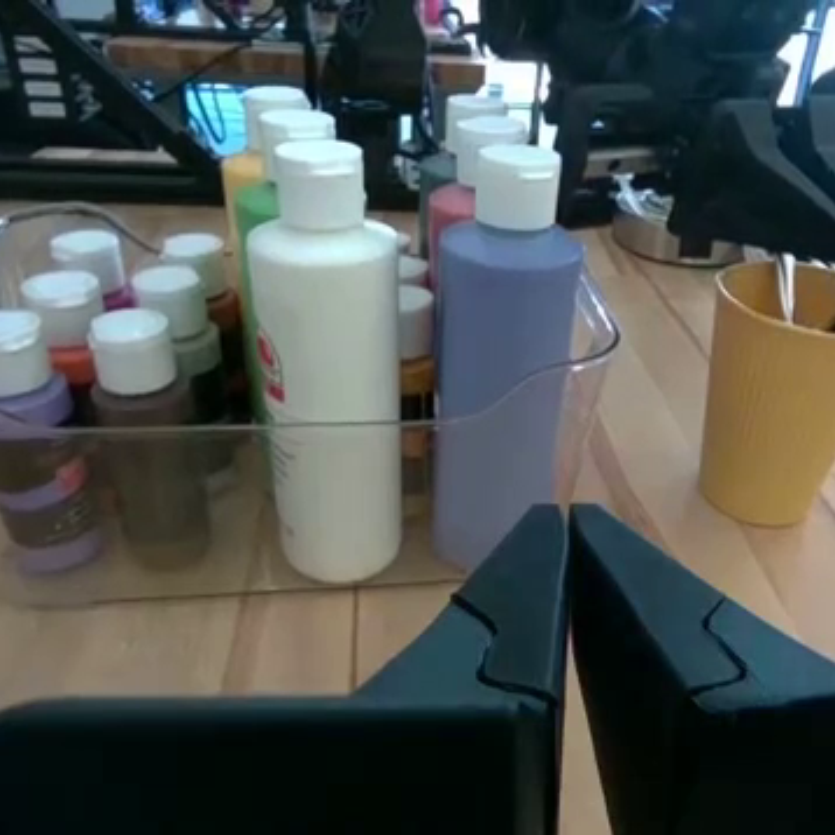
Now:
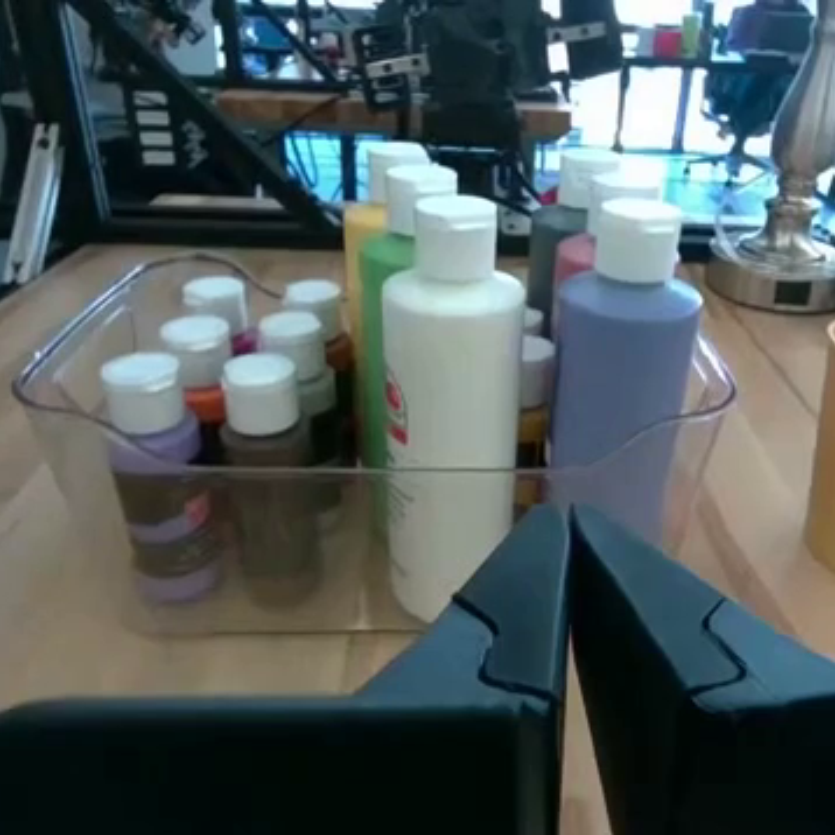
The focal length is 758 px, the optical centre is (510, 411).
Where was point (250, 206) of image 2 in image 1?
[141, 160]
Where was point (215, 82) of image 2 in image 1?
[105, 28]
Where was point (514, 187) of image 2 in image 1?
[423, 141]
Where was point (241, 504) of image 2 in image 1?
[119, 468]
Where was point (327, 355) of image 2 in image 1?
[210, 311]
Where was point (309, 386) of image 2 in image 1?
[188, 343]
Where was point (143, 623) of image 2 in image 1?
[18, 596]
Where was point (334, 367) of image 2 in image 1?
[218, 324]
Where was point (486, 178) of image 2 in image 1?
[391, 131]
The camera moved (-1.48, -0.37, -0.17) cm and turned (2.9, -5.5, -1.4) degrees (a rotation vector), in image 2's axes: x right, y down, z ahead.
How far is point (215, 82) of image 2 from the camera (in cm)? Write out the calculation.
Match in image 1: (105, 28)
Lens distortion: small
Without the rotation = (105, 28) rotated by (-2.9, 5.5, 1.4) degrees = (211, 82)
Parallax in x = 211 − 215 = -4 px, too small to triangulate
Depth ≈ 178.1 cm
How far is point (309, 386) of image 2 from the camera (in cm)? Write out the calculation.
Match in image 1: (188, 343)
Lens distortion: small
Without the rotation = (188, 343) rotated by (-2.9, 5.5, 1.4) degrees = (273, 377)
Parallax in x = 273 − 309 = -36 px
Pixels from centre = 273 − 510 = -237 px
Depth = (focal length × move right − pixels from centre × move ahead) ÷ parallax = (758 × (-1.48) − (-237) × (-0.17)) ÷ (-36) = (-1121.84 − 40.29) ÷ (-36) = -1162.13 ÷ (-36) = 32.3 cm
